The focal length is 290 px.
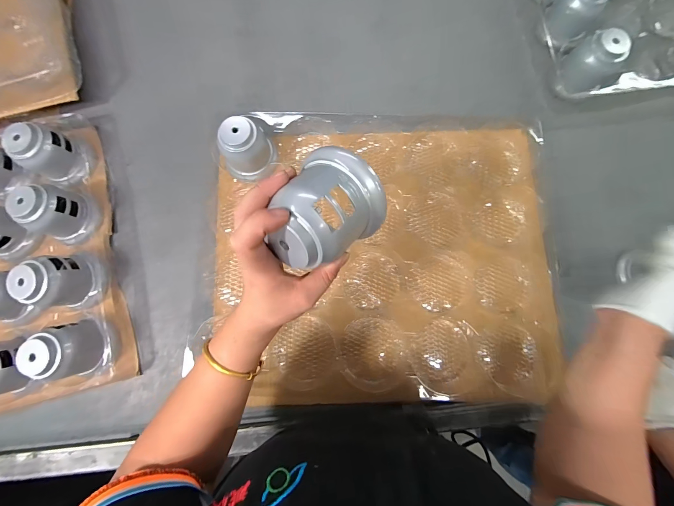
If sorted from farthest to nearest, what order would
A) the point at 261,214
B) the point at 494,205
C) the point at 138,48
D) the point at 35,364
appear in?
the point at 138,48
the point at 494,205
the point at 35,364
the point at 261,214

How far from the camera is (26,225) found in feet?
1.407

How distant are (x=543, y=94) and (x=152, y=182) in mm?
723

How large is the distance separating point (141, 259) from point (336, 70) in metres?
0.512

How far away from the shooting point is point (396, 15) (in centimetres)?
60.3

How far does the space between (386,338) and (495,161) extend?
1.181 ft

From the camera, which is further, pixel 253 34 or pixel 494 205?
pixel 253 34

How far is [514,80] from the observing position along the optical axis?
560 mm

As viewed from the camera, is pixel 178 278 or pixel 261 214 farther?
pixel 178 278

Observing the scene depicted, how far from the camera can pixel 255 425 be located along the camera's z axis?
1.474 ft

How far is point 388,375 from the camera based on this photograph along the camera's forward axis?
0.456 metres

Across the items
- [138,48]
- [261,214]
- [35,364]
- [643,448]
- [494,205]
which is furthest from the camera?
[138,48]

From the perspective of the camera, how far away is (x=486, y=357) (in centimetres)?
45.9

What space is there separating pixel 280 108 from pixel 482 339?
0.549 meters

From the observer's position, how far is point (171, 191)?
505 millimetres

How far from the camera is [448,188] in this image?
19.88 inches

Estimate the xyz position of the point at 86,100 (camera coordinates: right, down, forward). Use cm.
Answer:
(-45.4, -27.6, 53.0)

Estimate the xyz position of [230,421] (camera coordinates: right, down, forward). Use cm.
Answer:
(-10.6, 16.7, 29.0)

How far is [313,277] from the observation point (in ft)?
0.820

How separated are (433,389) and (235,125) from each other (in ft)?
1.641

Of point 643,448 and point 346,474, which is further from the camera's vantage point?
point 643,448

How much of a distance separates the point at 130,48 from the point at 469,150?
65.8 cm

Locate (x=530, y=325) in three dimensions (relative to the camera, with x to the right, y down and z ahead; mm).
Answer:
(307, 115, 464)
